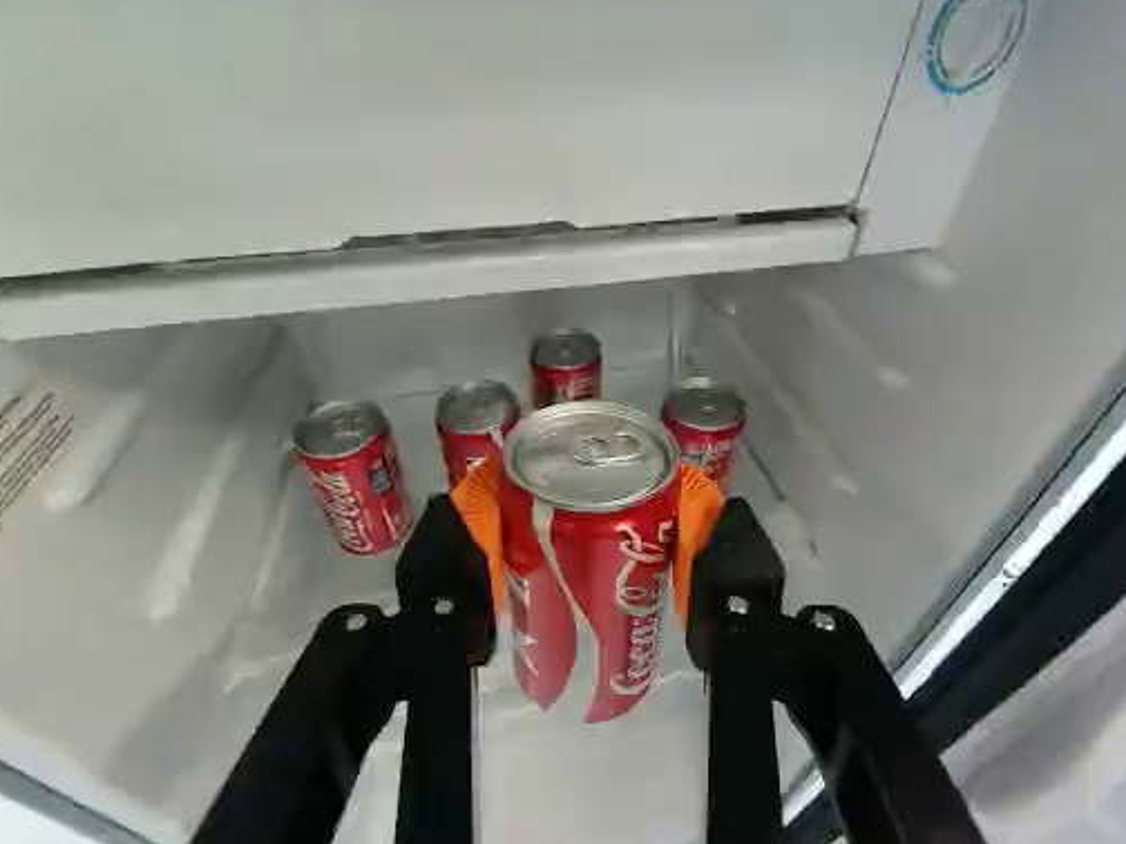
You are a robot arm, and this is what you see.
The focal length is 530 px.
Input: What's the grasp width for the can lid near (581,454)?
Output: 51 mm
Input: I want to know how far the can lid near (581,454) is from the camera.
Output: 161 mm
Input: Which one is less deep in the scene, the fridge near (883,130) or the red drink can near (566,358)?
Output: The fridge
